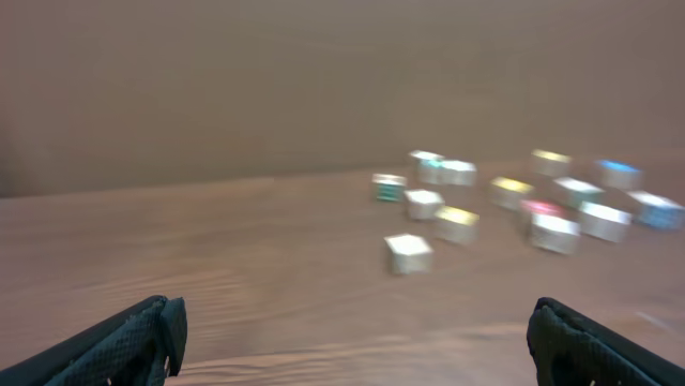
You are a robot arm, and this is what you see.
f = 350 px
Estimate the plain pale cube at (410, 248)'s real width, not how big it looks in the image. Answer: 4.2 cm
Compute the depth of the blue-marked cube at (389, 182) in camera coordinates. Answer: 51.1 cm
